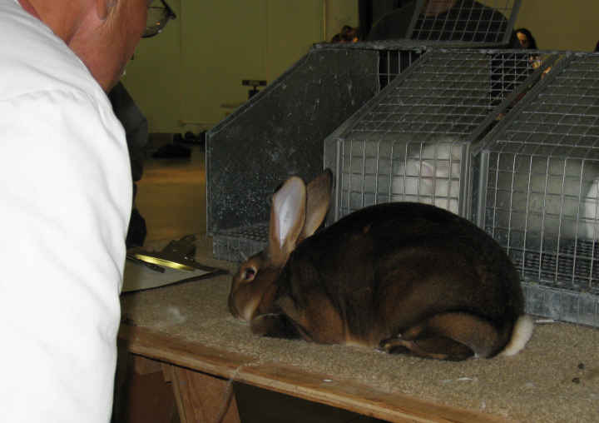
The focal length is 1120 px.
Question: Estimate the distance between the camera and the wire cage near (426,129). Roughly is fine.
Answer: 6 ft

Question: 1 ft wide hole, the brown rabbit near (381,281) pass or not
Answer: yes

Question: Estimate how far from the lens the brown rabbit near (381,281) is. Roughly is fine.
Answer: 5 ft

